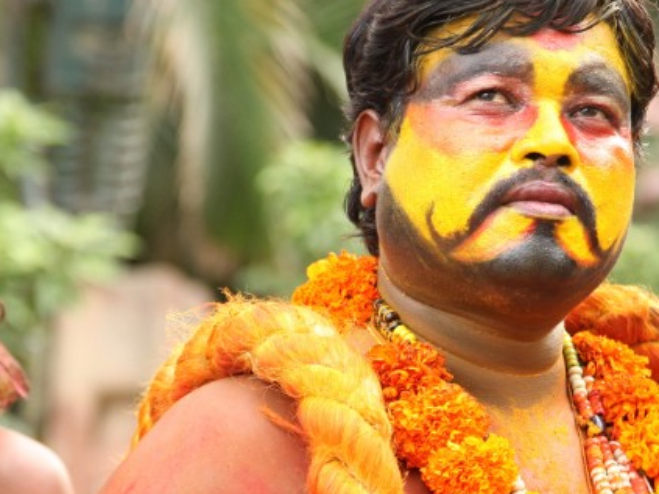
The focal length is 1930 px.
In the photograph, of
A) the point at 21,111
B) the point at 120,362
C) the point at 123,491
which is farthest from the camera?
the point at 120,362

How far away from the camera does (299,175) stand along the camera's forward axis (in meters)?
9.59

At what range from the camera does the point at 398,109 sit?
2854 mm

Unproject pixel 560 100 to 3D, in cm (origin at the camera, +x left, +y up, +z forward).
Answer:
(-33, 21, 277)

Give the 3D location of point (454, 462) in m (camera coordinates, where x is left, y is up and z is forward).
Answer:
(-0.17, -0.30, 2.68)

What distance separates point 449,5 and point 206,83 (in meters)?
6.89

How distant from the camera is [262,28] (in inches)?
383

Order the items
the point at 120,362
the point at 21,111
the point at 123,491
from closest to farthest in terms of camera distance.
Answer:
the point at 123,491, the point at 21,111, the point at 120,362

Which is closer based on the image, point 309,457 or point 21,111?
point 309,457

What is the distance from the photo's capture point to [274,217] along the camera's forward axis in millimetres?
9949

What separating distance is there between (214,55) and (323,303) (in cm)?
682

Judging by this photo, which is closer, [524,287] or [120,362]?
[524,287]

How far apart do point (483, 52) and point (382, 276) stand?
396 mm

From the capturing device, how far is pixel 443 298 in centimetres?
281

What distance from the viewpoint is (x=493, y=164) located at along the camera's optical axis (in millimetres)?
2720

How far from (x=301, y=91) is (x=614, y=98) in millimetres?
8966

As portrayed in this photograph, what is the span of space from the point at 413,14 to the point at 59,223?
5.69 meters

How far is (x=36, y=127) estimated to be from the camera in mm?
8369

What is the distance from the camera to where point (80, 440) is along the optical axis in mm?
10169

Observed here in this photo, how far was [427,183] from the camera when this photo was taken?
9.03 feet

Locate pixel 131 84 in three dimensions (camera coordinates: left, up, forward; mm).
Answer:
(1178, 964, 11591)

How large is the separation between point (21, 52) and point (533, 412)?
29.1ft

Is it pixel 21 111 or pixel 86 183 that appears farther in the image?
pixel 86 183
